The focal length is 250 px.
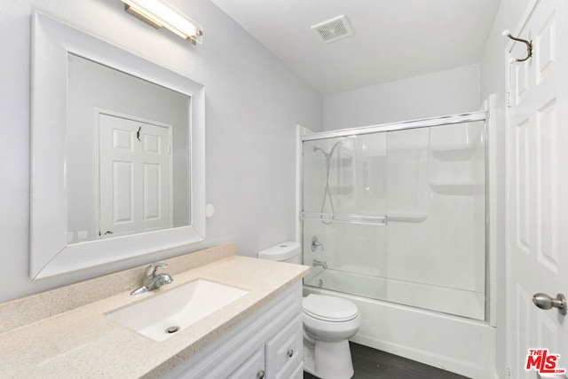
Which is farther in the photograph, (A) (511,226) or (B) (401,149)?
(B) (401,149)

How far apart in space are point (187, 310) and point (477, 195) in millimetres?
2265

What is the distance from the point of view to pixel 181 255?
1.37 meters

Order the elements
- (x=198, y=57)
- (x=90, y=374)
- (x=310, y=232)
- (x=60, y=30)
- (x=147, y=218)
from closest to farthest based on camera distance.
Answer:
(x=90, y=374), (x=60, y=30), (x=147, y=218), (x=198, y=57), (x=310, y=232)

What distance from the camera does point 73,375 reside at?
604mm

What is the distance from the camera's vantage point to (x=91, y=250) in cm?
99

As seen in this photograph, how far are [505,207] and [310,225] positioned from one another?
5.15 ft

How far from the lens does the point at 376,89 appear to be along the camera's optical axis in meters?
2.88

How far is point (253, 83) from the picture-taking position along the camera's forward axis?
1.95 m

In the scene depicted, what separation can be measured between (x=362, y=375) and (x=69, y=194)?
2038 mm

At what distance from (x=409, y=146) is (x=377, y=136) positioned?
12.6 inches

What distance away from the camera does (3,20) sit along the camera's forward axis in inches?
32.0

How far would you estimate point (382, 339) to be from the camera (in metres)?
2.05

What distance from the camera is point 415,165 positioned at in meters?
2.41

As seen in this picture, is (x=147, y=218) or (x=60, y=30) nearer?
(x=60, y=30)

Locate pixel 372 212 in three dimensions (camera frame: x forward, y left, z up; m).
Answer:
(2.44, -0.86, -0.22)

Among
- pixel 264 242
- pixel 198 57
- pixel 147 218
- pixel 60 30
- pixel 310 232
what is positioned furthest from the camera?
pixel 310 232

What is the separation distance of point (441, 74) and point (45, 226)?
3219mm

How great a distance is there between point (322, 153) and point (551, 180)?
72.6 inches

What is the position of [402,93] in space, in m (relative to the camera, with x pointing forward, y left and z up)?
(2.75, -1.29, 1.04)

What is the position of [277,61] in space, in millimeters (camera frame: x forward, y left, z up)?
(2250, 59, 1141)

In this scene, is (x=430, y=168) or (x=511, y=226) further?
(x=430, y=168)

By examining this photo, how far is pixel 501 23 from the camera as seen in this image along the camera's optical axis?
1.53 metres
